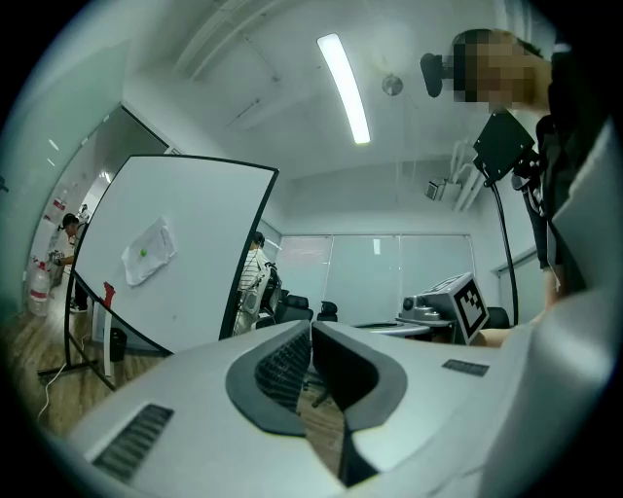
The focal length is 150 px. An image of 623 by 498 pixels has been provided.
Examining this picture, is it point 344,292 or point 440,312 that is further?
point 344,292

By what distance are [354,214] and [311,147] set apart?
146.0 cm

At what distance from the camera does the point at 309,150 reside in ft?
7.970

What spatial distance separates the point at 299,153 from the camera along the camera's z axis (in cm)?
252.5

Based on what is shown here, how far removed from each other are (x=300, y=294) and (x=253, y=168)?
7.149ft

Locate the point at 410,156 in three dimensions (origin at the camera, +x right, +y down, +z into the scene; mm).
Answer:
(1712, -1599, 2009)

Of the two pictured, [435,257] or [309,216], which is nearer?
[435,257]

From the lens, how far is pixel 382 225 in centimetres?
225.2

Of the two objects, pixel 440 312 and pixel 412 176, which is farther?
pixel 412 176

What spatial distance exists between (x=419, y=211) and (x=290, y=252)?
2.415 meters

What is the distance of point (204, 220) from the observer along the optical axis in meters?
0.491

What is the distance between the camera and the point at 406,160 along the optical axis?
2139 millimetres

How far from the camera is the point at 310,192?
123.92 inches

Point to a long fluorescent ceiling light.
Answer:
[344,88]

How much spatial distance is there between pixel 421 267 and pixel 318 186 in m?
2.527

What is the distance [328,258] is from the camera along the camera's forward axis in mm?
2470

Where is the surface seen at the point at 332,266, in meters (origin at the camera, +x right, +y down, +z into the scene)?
(0.347, 0.295, 2.388)

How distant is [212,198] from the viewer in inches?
20.57
